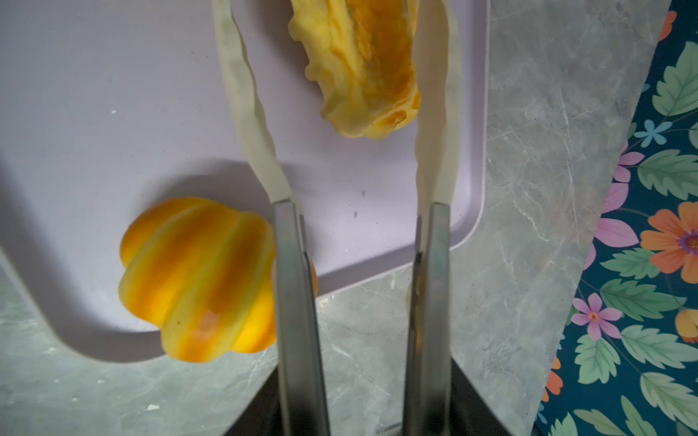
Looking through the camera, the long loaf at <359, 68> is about 107 millimeters away.
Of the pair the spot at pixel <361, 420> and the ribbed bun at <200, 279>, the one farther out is the spot at pixel <361, 420>.
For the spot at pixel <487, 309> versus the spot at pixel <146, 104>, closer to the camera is the spot at pixel <146, 104>.
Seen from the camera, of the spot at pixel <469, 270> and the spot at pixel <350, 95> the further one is the spot at pixel <469, 270>.
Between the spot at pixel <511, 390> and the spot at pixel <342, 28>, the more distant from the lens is the spot at pixel <511, 390>.
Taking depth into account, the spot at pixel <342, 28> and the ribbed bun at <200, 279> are 111 millimeters apart.
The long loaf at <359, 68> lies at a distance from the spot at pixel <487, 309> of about 255 millimeters.
